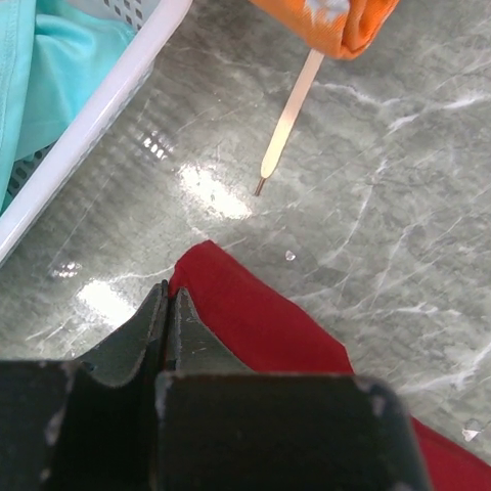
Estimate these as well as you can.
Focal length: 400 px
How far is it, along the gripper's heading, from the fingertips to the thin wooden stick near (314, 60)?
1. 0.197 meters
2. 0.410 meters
1
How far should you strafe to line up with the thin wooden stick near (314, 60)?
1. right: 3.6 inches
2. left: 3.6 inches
1
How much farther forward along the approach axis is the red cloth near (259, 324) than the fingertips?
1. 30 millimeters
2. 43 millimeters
2
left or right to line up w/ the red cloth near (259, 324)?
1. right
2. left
1
